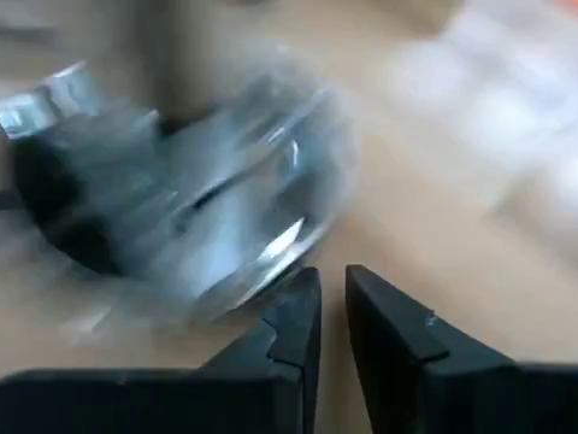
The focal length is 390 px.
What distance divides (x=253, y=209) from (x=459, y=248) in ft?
0.214

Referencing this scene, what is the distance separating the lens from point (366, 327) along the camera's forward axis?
0.090m

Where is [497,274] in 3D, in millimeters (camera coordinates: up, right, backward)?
(-17, 63, -116)

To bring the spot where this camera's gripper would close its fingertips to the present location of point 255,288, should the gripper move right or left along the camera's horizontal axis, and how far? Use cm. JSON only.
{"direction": "left", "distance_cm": 2.4}

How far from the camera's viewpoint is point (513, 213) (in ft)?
0.419

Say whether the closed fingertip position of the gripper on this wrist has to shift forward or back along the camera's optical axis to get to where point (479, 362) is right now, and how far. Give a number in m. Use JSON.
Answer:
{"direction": "back", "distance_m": 0.052}

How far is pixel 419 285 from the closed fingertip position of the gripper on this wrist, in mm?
25

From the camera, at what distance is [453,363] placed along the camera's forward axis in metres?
0.056

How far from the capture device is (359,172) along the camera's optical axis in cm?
13.5

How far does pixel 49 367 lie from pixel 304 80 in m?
0.126

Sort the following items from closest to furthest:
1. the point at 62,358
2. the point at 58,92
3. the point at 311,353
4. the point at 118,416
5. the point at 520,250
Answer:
the point at 118,416 < the point at 311,353 < the point at 62,358 < the point at 520,250 < the point at 58,92

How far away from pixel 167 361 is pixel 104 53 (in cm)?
12.4

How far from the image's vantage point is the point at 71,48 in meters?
0.160

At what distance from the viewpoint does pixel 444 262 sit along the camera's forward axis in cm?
11.8

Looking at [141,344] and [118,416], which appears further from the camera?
[141,344]

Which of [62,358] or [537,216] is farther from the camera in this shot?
[537,216]

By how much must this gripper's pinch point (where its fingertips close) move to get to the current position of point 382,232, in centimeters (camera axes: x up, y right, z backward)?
(1.4, 1.5, -1.5)

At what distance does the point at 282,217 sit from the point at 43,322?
0.071 metres

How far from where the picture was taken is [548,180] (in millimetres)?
136

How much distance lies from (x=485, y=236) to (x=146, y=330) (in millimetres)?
105

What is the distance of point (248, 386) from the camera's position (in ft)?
0.116

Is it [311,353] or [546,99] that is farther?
[546,99]

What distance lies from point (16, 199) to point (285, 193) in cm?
8.3

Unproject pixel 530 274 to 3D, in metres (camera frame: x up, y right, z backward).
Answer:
(-0.017, 0.073, -0.117)

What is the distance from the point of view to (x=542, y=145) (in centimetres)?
14.5

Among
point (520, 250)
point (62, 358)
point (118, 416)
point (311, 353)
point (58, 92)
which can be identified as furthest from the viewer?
point (58, 92)

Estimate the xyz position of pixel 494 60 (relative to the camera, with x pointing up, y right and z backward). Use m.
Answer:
(0.069, 0.091, -0.171)
